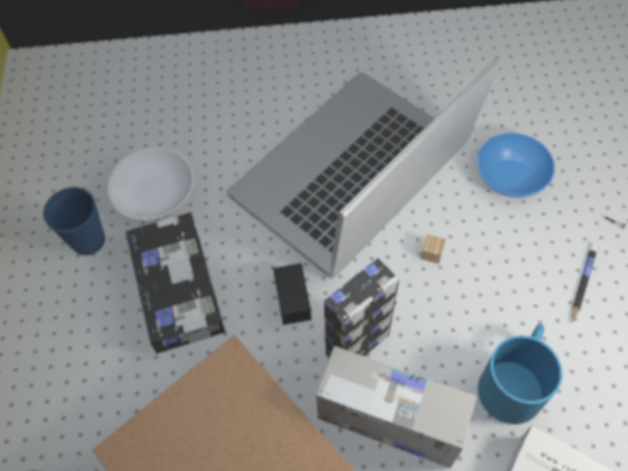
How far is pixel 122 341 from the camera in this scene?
100.5 cm

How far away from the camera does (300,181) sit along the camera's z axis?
1110 mm

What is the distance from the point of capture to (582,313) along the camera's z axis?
3.315 feet

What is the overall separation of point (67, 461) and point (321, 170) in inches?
21.22

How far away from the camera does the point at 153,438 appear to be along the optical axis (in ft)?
2.88

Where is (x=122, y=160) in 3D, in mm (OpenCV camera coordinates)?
(-295, -116, 1111)

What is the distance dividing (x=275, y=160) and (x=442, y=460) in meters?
0.50

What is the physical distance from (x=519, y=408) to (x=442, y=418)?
0.11 metres

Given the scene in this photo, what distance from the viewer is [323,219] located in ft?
3.53

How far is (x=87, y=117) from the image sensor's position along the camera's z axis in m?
1.20

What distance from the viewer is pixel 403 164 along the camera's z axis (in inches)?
36.02

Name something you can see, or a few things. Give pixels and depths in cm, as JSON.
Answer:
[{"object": "block", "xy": [292, 293], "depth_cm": 99.2}, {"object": "laptop", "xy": [348, 160], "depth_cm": 112.7}]

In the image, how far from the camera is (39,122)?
3.913ft

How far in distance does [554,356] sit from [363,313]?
9.52 inches

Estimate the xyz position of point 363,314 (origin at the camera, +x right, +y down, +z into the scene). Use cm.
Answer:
(5.7, 9.1, 84.5)
